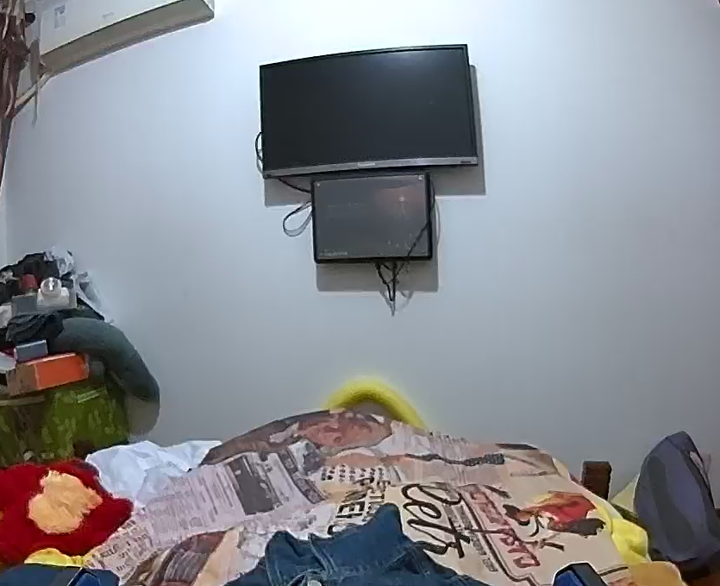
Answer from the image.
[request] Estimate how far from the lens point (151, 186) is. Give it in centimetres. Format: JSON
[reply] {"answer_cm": 199.2}
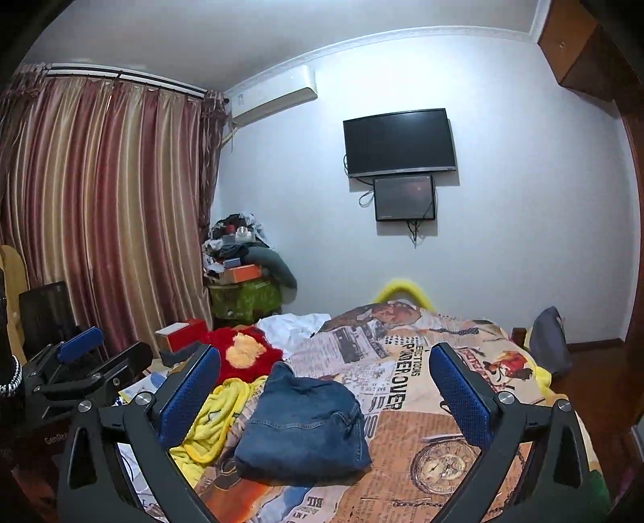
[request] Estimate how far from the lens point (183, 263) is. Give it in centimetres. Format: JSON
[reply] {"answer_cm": 173.0}
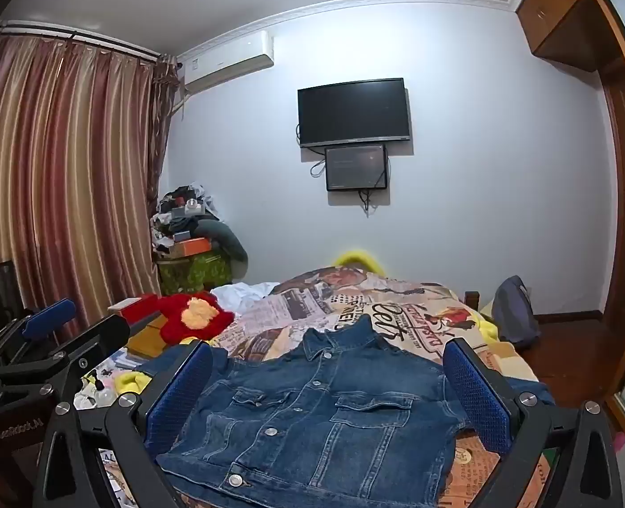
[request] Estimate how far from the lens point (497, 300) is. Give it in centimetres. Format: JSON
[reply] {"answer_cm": 147.3}
